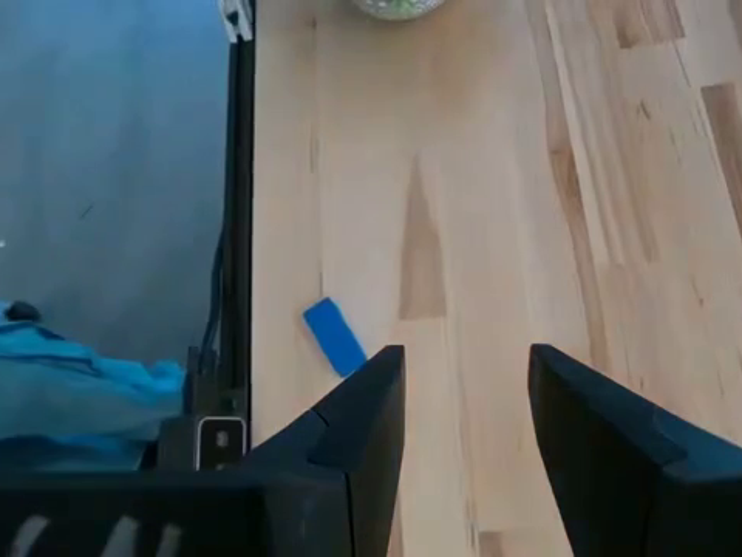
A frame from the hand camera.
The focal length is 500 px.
Only counting the approach direction, the small blue eraser is forward of the fingertip plane by 19 cm.
